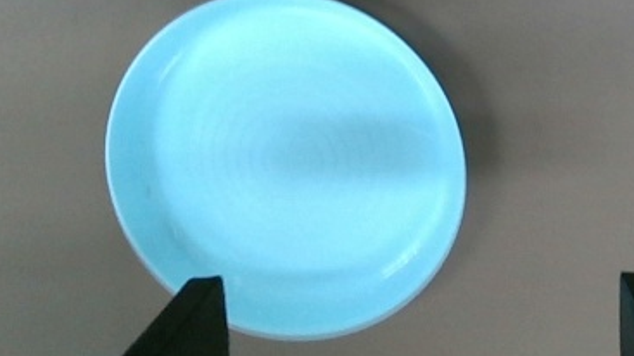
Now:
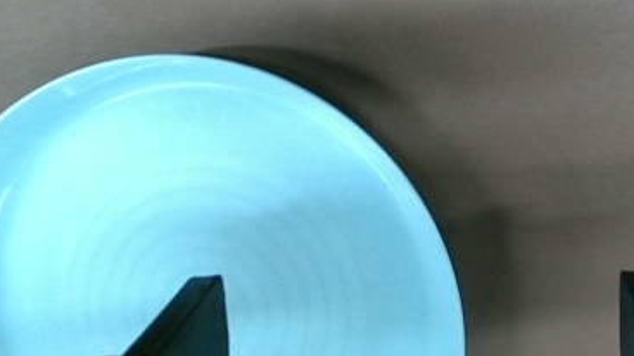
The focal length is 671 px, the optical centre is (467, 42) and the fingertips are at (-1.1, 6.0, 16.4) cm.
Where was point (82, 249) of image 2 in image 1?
[211, 115]
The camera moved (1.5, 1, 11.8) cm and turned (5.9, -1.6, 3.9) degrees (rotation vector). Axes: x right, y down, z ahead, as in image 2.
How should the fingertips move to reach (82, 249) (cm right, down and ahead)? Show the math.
In image 1: (211, 115)
Lens distortion: small
Corrected for the turn = (211, 115) rotated by (-5.9, 1.6, -3.9) degrees = (236, 202)
Parallax in x = 236 - 82 = 154 px
Pixels from centre = 236 - 467 = -231 px
Depth = (focal length * move right - pixels from centre * move ahead) / parallax = (671 * 1.5 - (-231) * 11.8) / 154 = (1006.5 - (-2725.8)) / 154 = 3732.3 / 154 = 24.2 cm
Right of the camera: about -14.0 cm
Down from the camera: about 7.6 cm
Offset = (right, down, depth) - fingertips = (-14.0, 7.6, 24.2) - (-1.1, 6.0, 16.4) = (-12.9, 1.6, 7.8) cm
Between the fingers? no
